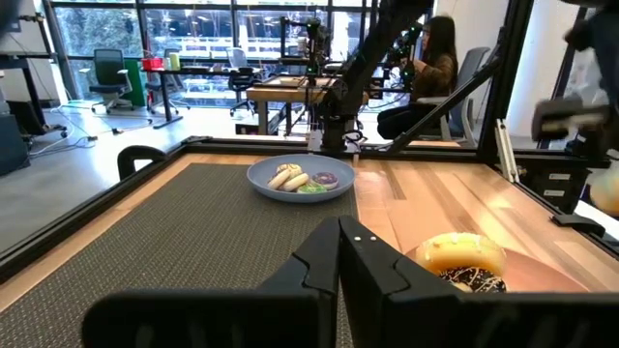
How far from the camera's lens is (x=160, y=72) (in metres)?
4.233

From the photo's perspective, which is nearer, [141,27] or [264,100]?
[264,100]

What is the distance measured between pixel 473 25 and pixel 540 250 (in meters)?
4.006

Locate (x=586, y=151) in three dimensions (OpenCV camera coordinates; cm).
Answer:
(67.0, -6.4, 75.7)

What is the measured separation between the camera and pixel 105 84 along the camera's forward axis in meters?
4.445

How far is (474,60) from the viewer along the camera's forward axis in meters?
2.132

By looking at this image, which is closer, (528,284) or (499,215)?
(528,284)

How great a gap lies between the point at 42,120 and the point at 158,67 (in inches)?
57.96

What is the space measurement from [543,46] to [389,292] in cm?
427.8

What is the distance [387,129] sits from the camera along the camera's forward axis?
2.718 metres

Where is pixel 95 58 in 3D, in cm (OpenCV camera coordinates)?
(-300.5, -165.1, 430.3)

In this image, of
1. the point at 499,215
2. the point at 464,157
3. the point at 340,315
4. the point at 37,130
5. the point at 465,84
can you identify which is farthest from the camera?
the point at 37,130

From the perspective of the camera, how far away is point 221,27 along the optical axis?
162.14 inches

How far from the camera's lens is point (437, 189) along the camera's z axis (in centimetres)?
60.3

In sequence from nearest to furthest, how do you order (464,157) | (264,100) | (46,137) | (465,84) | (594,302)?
(594,302), (465,84), (464,157), (264,100), (46,137)

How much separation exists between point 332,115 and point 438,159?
287 mm

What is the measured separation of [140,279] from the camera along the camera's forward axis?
0.343 m

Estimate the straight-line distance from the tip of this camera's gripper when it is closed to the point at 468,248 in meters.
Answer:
0.230

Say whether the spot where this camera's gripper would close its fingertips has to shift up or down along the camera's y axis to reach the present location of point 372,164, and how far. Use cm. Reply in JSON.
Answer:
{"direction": "up", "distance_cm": 4.9}

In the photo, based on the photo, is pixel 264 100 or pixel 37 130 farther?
pixel 37 130

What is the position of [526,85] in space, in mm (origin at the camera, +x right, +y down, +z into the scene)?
(2404, -1030, 3478)

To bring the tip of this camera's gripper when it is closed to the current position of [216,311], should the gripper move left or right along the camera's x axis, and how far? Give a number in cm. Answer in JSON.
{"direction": "left", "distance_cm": 2.1}

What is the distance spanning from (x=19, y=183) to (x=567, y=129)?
12.214ft

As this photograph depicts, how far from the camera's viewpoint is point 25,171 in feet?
9.837

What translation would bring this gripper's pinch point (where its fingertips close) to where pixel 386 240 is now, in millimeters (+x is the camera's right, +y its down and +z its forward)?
(93, 68, 324)

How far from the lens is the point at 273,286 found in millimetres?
60

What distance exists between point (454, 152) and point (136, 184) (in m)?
0.727
